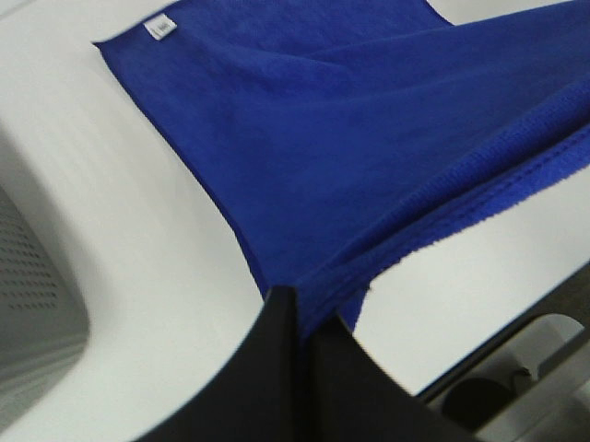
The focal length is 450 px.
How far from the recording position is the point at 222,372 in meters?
0.08

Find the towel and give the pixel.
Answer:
(370, 156)

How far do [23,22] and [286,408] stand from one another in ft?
1.85

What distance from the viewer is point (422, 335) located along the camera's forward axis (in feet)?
1.39

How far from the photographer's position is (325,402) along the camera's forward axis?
0.07 metres

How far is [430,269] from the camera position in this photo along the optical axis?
437 mm

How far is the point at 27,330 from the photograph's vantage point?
304mm

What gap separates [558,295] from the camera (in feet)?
1.43

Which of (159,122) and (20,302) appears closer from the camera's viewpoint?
(20,302)

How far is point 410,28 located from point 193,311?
1.176 ft

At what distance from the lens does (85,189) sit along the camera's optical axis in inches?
18.07

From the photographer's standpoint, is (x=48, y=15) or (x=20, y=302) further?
(x=48, y=15)

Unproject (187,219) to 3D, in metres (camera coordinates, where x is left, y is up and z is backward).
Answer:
(0.106, -0.019, -0.455)

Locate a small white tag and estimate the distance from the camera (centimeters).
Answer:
(161, 29), 48.9 centimeters

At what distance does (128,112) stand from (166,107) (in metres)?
0.04

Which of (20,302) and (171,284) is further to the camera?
(171,284)

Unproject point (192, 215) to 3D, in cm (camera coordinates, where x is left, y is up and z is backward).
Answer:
(10.1, -1.4, -45.6)

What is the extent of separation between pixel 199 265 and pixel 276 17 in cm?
27.1

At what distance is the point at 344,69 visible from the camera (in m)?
0.45
